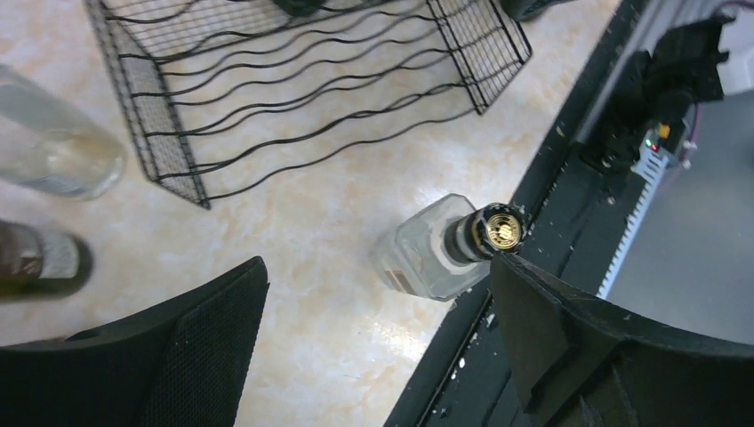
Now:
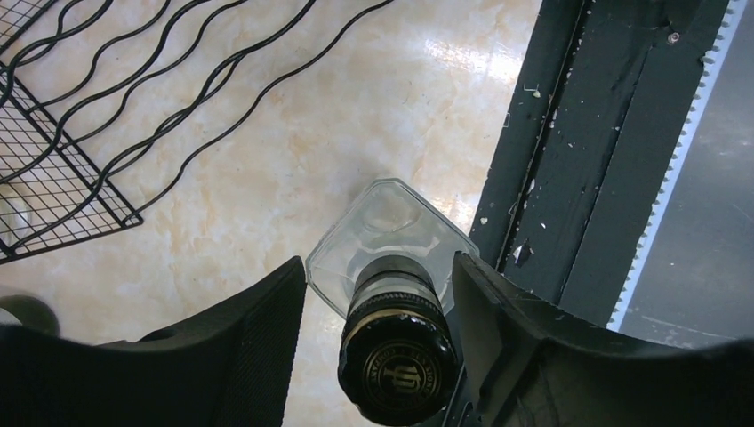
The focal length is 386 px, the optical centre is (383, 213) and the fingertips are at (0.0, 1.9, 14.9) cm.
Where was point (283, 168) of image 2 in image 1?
[334, 203]
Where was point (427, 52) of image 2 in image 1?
[457, 160]
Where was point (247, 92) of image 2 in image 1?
[327, 144]
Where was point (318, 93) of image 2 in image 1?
[377, 162]
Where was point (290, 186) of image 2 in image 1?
[335, 218]
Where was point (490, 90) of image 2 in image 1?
[493, 196]
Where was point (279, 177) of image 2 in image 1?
[329, 209]
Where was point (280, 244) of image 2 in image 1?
[312, 259]
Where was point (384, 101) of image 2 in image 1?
[421, 181]
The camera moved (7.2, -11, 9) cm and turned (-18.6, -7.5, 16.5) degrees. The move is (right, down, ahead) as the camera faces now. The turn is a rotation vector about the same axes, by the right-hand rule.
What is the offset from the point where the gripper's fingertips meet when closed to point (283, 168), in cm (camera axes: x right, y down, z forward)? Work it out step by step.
Same point in image 1: (334, 203)
Lens distortion: small
Corrected for the turn = (334, 203) rotated by (18.6, 7.5, -16.5) degrees = (364, 82)
Shift in y = 82 - 168 = -86 px
Pixels from centre = 82 - 213 = -131 px
Depth = (focal length * move down - pixels from centre * move ahead) / shift = (386 * (-11) - (-131) * 9) / (-86) = (-4246 - (-1179)) / (-86) = -3067 / (-86) = 35.7 cm
Right of the camera = (x - centre x) * depth / focal length = (283 - 383) * 35.7 / 386 = -9.2 cm
Down from the camera = (y - centre y) * depth / focal length = (168 - 213) * 35.7 / 386 = -4.2 cm
Offset = (right, down, depth) - fingertips = (-9.2, -4.2, 35.7) - (0.0, 1.9, 14.9) = (-9.2, -6.1, 20.8) cm
Between the fingers? no
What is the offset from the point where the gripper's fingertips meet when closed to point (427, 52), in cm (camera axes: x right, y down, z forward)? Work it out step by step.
Same point in image 1: (457, 160)
Lens distortion: small
Corrected for the turn = (457, 160) rotated by (18.6, 7.5, -16.5) degrees = (482, -13)
Shift in y = -13 - 52 = -65 px
Pixels from centre = -13 - 213 = -226 px
Depth = (focal length * move down - pixels from centre * move ahead) / shift = (386 * (-11) - (-226) * 9) / (-65) = (-4246 - (-2034)) / (-65) = -2212 / (-65) = 34.0 cm
Right of the camera = (x - centre x) * depth / focal length = (427 - 383) * 34.0 / 386 = 3.9 cm
Down from the camera = (y - centre y) * depth / focal length = (52 - 213) * 34.0 / 386 = -14.2 cm
Offset = (right, down, depth) - fingertips = (3.9, -14.2, 34.0) - (0.0, 1.9, 14.9) = (3.9, -16.1, 19.1) cm
Between the fingers? no
